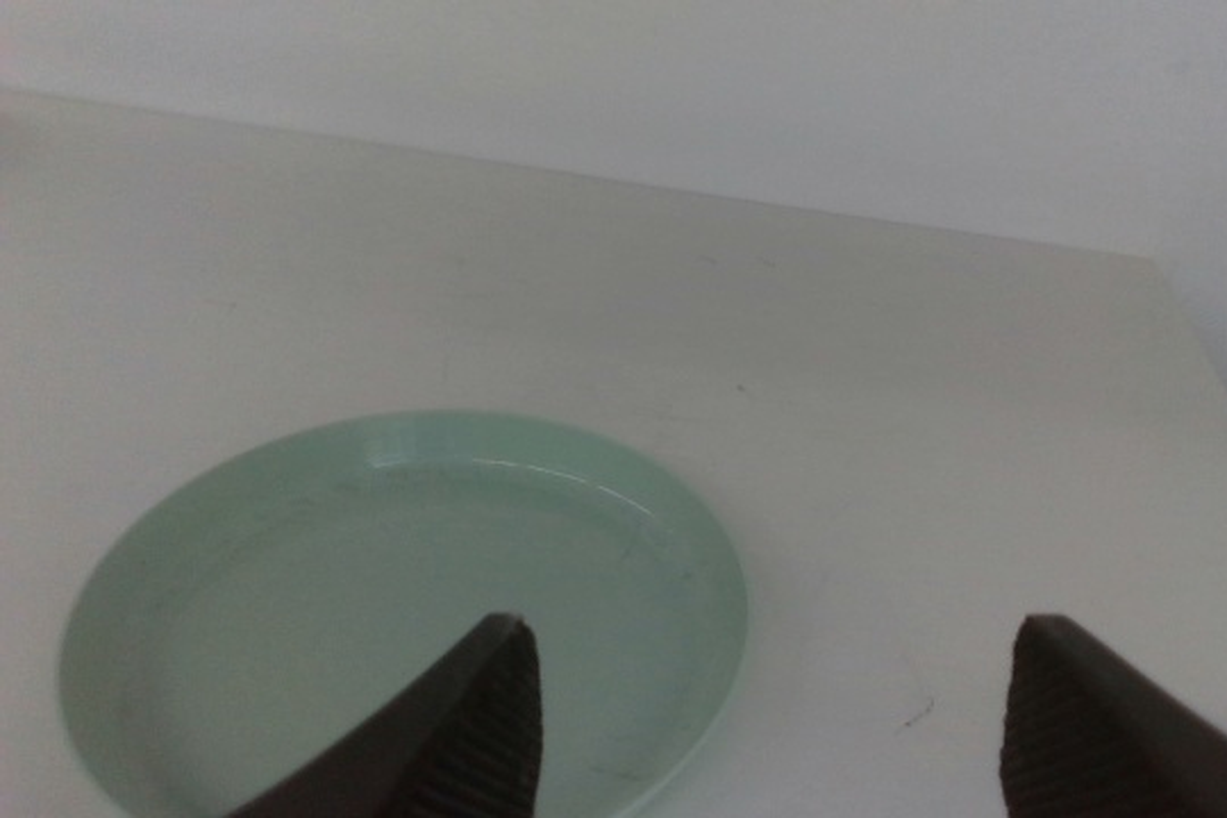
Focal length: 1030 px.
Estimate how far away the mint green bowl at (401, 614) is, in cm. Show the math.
True size ≈ 19.1 cm
Opposite edges: (71, 614), (746, 614)
Size in pixels = 746 - 71 = 675 px
Distance from the camera = focal length · true size / size in pixels = 1030 · 19.1 / 675 = 29.1 cm
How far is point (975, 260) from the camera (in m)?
0.60
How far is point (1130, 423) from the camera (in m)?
0.47
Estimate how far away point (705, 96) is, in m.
0.61
